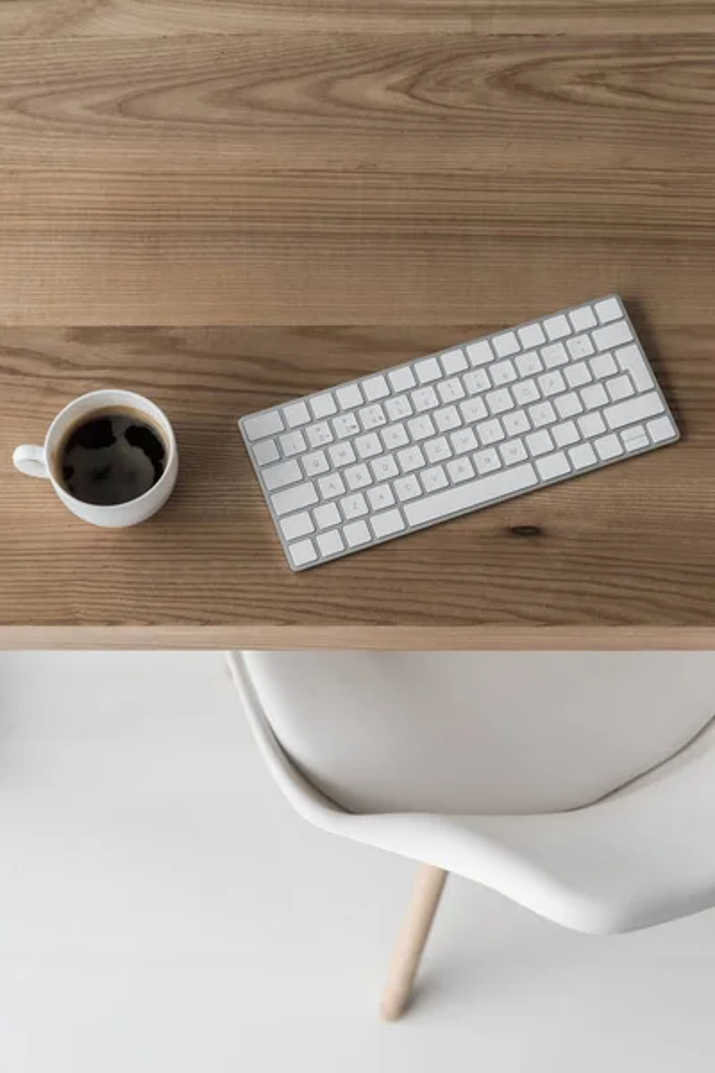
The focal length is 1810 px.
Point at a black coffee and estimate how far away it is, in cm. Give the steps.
Pixel: (111, 458)
Edge pixels: (59, 474), (161, 440)
Size in the image = √((161 − 59)² + (474 − 440)²) = 108 px
Physical size ≈ 7.3 cm
Depth = focal length × physical size ÷ size in the image = 1810 × 7.3 ÷ 108 = 122.3 cm
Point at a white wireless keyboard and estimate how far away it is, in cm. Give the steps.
Pixel: (454, 431)
Edge pixels: (265, 496), (651, 371)
Size in the image = √((651 − 265)² + (496 − 371)²) = 406 px
Physical size ≈ 28.7 cm
Depth = focal length × physical size ÷ size in the image = 1810 × 28.7 ÷ 406 = 127.9 cm
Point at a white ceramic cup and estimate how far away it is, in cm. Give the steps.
Pixel: (56, 437)
Edge pixels: (16, 447), (176, 481)
Size in the image = √((176 − 16)² + (481 − 447)²) = 164 px
Physical size ≈ 11.0 cm
Depth = focal length × physical size ÷ size in the image = 1810 × 11.0 ÷ 164 = 121.4 cm
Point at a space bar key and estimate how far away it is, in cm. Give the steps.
Pixel: (469, 494)
Edge pixels: (404, 515), (533, 473)
Size in the image = √((533 − 404)² + (515 − 473)²) = 136 px
Physical size ≈ 9.5 cm
Depth = focal length × physical size ÷ size in the image = 1810 × 9.5 ÷ 136 = 126.4 cm
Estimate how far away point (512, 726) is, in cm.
146.9
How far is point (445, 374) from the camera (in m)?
1.29
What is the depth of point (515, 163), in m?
1.36
